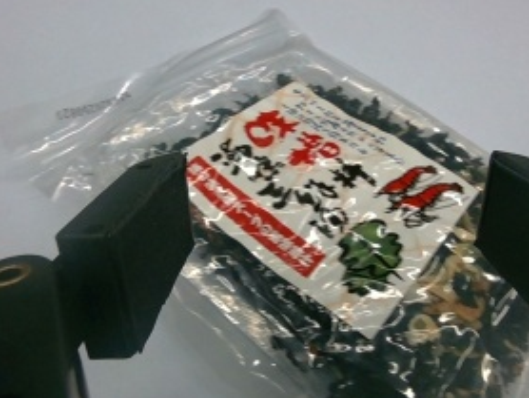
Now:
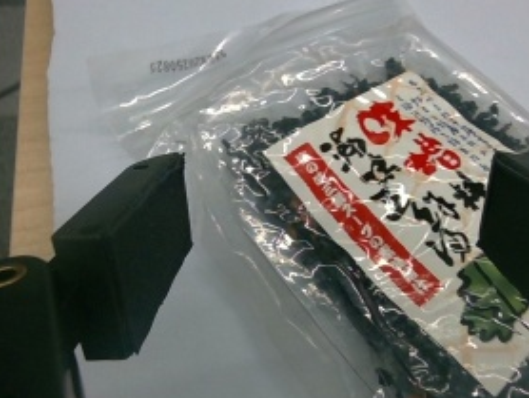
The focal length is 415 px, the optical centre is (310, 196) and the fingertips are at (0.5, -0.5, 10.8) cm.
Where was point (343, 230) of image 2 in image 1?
[235, 224]
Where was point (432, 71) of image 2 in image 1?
[319, 79]
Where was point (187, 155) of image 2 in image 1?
[97, 183]
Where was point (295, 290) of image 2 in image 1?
[198, 285]
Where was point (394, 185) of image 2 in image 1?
[279, 179]
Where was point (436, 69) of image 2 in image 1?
[322, 77]
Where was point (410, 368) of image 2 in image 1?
[298, 330]
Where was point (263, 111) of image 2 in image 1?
[160, 136]
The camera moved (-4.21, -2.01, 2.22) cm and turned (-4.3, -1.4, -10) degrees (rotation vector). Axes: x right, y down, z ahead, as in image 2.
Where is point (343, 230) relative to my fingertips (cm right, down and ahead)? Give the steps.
In image 1: (235, 224)
Lens distortion: small
Corrected for the turn = (235, 224) rotated by (4.3, 1.4, 10) degrees = (244, 180)
Shift in x = 244 - 343 = -99 px
Pixels from centre = 244 - 310 = -66 px
Depth = (focal length × move right - pixels from centre × move ahead) / shift = (415 × (-4.21) - (-66) × 2.22) / (-99) = (-1747.15 - (-146.52)) / (-99) = -1600.63 / (-99) = 16.2 cm
Right of the camera = (x - centre x) × depth / focal length = (343 - 310) × 16.2 / 415 = 1.3 cm
Down from the camera = (y - centre y) × depth / focal length = (230 - 196) × 16.2 / 415 = 1.3 cm
Offset = (right, down, depth) - fingertips = (1.3, 1.3, 16.2) - (0.5, -0.5, 10.8) = (0.8, 1.8, 5.4) cm
Between the fingers? no
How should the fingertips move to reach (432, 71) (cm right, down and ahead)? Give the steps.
In image 1: (319, 79)
Lens distortion: small
Corrected for the turn = (319, 79) rotated by (4.3, 1.4, 10) degrees = (353, 49)
Shift in x = 353 - 432 = -79 px
Pixels from centre = 353 - 310 = 43 px
Depth = (focal length × move right - pixels from centre × move ahead) / shift = (415 × (-4.21) - 43 × 2.22) / (-79) = (-1747.15 - 95.46) / (-79) = -1842.61 / (-79) = 23.3 cm
Right of the camera = (x - centre x) × depth / focal length = (432 - 310) × 23.3 / 415 = 6.8 cm
Down from the camera = (y - centre y) × depth / focal length = (71 - 196) × 23.3 / 415 = -7.0 cm
Offset = (right, down, depth) - fingertips = (6.8, -7.0, 23.3) - (0.5, -0.5, 10.8) = (6.3, -6.5, 12.5) cm
Between the fingers? no
